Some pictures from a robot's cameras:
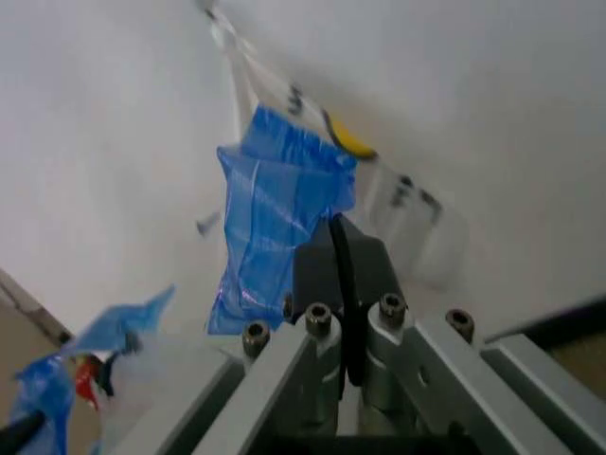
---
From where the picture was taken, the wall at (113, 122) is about 51.7 cm away.
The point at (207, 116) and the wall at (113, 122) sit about 17.7 cm from each other.
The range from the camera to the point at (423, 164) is 45.0 cm.
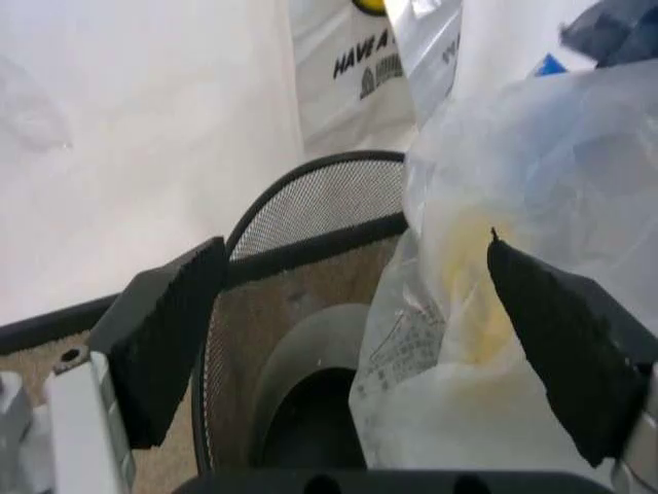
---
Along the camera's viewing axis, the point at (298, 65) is 37.5 cm out.
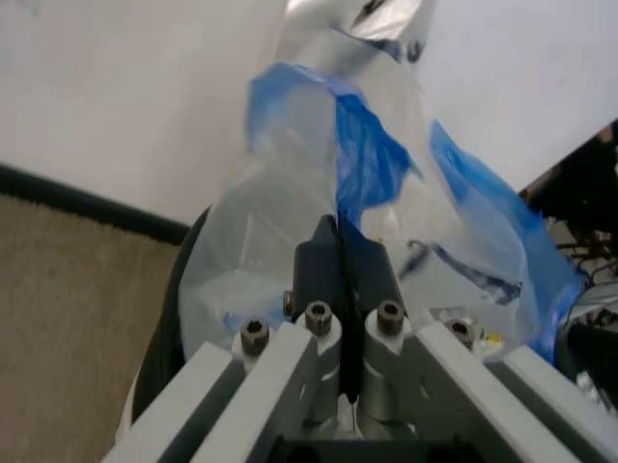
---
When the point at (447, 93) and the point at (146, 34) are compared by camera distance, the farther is the point at (447, 93).
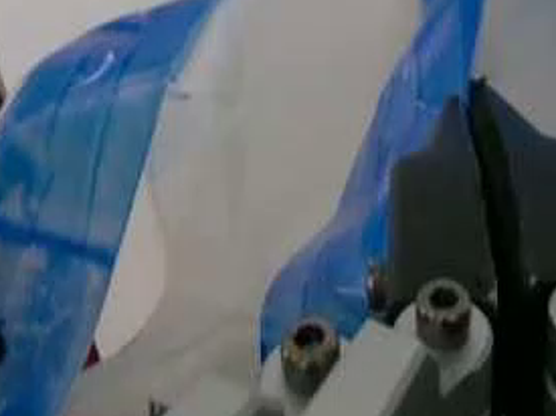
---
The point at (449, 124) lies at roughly 12.6 cm from the camera.
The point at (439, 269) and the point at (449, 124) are 3.8 cm apart.
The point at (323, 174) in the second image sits 29.2 cm from the camera.
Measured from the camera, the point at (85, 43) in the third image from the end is 32.1 cm away.
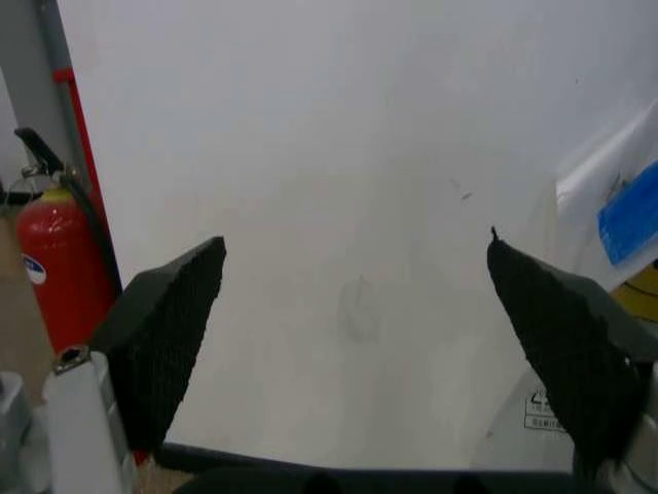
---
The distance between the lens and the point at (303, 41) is 42.1 cm.
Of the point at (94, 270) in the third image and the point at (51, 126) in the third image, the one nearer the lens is the point at (51, 126) in the third image.
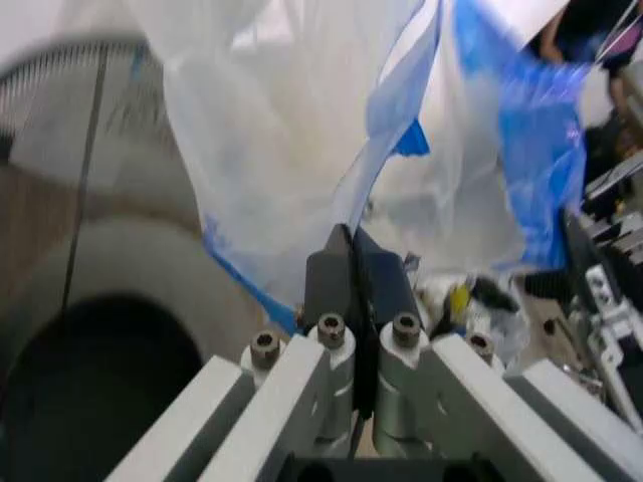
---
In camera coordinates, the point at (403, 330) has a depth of 8.6 cm.
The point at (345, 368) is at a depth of 8.7 cm.
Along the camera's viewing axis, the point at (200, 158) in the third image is 53.1 cm out.
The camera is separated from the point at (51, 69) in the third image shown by 40.2 cm.
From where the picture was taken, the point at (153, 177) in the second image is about 43.9 cm away.
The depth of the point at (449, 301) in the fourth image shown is 8.9 cm.
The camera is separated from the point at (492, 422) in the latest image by 6.0 cm.
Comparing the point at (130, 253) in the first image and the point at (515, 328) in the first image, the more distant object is the point at (130, 253) in the first image.
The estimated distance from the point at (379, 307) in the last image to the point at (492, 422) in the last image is 4.3 cm.
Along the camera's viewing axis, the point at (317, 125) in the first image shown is 40.7 cm out.
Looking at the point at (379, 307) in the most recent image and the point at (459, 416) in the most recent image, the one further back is the point at (379, 307) in the most recent image.
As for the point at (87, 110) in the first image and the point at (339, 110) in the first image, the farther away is the point at (87, 110) in the first image.
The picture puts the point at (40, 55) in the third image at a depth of 38.8 cm.
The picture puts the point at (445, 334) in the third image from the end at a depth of 8.5 cm.
